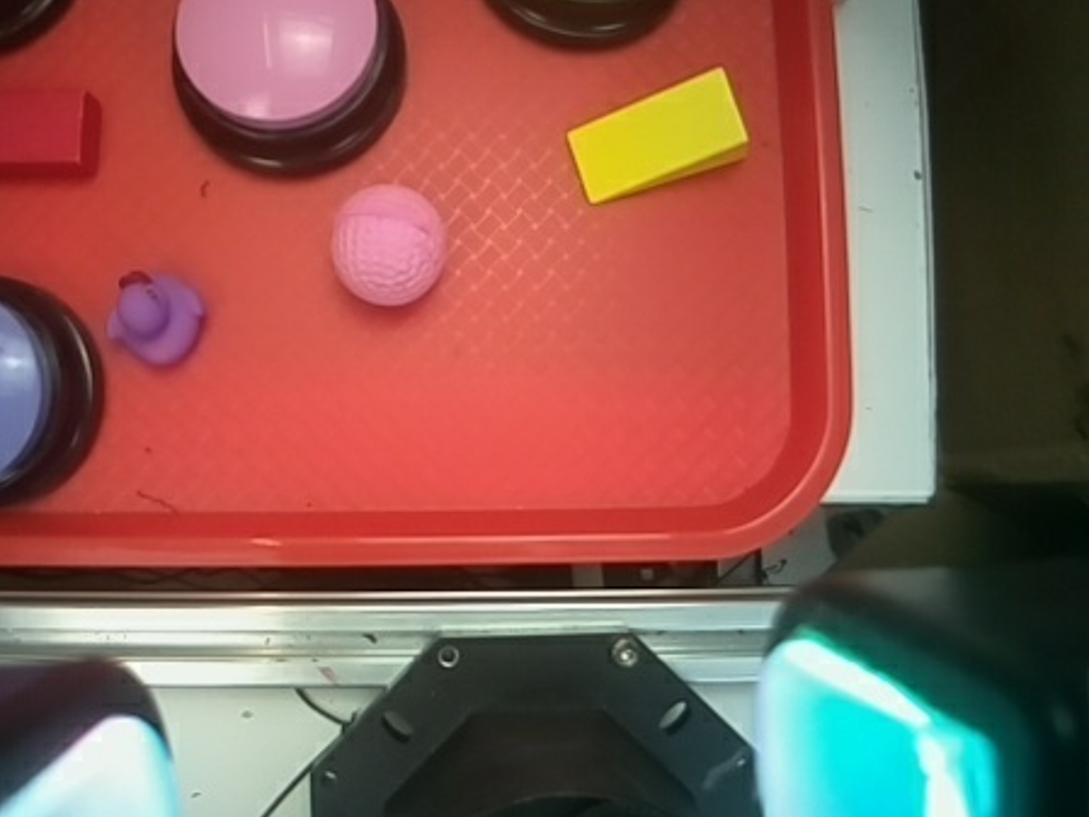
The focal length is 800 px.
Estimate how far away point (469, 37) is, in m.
0.299
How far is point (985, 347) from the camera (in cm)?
31.5
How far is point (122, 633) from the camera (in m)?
0.286
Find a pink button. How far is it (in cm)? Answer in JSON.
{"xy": [275, 18], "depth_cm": 26.4}
